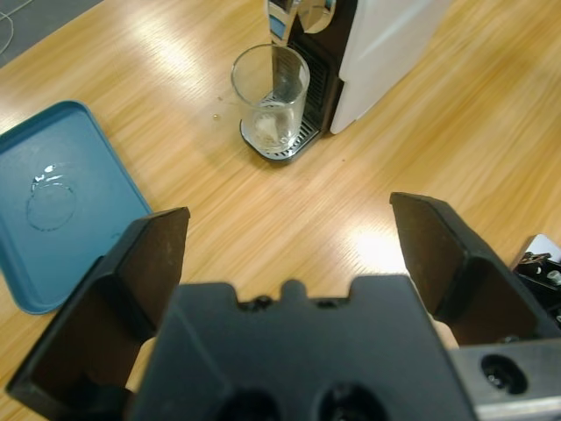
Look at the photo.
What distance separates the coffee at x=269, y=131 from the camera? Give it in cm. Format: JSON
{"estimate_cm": 27.7}
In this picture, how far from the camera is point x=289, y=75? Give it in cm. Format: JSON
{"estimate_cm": 27.7}
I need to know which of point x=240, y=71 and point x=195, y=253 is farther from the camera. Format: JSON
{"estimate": "point x=195, y=253"}
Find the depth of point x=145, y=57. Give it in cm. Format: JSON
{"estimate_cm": 36.7}
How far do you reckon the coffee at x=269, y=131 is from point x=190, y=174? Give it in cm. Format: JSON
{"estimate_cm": 12.1}
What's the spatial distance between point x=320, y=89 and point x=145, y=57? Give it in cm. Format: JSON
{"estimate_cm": 27.3}
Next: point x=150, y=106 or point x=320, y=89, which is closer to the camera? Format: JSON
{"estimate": "point x=320, y=89"}
